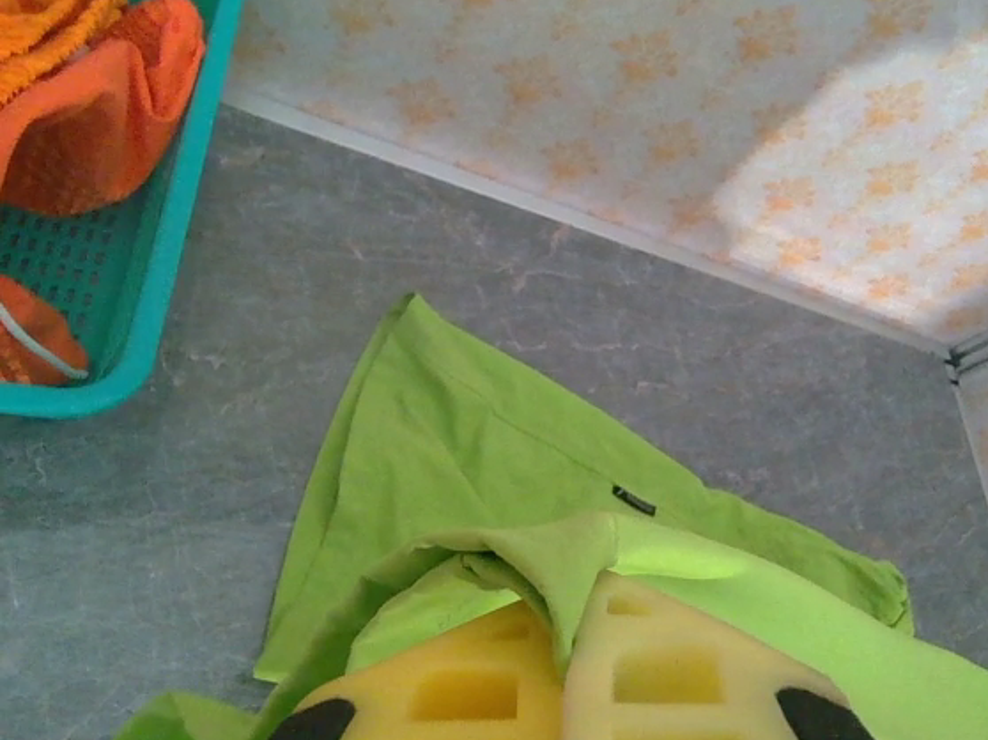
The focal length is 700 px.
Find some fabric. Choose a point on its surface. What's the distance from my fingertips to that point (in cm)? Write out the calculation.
Where the fingertips would meet: pixel (566, 611), depth ≈ 9.4 cm
Fabric: pixel (89, 131), depth ≈ 36.4 cm
Ahead = object depth - fingertip depth = 36.4 - 9.4 = 27.0 cm
Right of the fingertips ≈ -24.8 cm
Down from the fingertips ≈ -15.2 cm
Straight-line distance = √(ahead² + right² + down²) = √(27.0² + (-24.8)² + (-15.2)²) = 39.7 cm
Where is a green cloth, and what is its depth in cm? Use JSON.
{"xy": [457, 501], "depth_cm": 47.2}
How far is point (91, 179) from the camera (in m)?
0.389
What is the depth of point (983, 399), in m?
0.913
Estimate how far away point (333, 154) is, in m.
0.566
